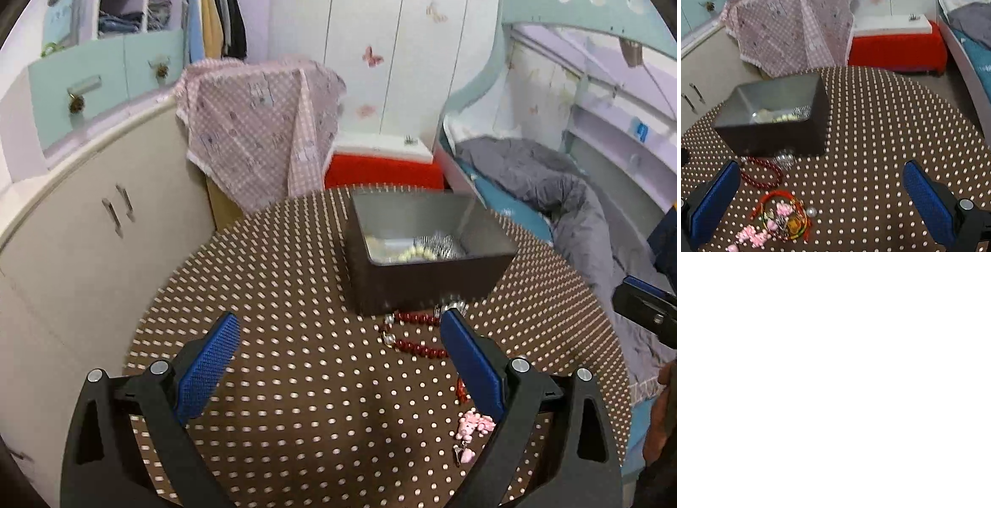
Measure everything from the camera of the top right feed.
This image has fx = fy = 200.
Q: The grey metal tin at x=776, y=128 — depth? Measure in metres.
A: 0.222 metres
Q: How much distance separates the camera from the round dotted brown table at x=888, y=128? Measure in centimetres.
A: 26.3 centimetres
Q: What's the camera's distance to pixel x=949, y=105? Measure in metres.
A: 0.266 metres
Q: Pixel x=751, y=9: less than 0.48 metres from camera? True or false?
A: False
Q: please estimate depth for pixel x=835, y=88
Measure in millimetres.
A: 340 millimetres
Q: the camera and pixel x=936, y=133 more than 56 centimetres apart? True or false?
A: False
